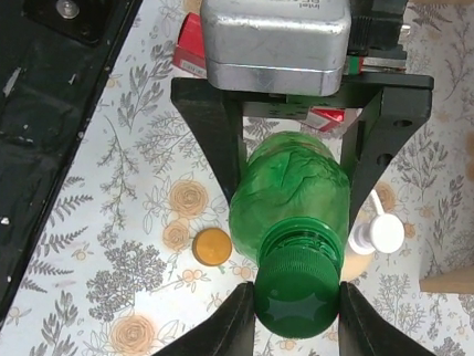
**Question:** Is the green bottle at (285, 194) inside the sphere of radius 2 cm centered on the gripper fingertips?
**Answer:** no

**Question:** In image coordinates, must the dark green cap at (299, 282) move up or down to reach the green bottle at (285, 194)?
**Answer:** up

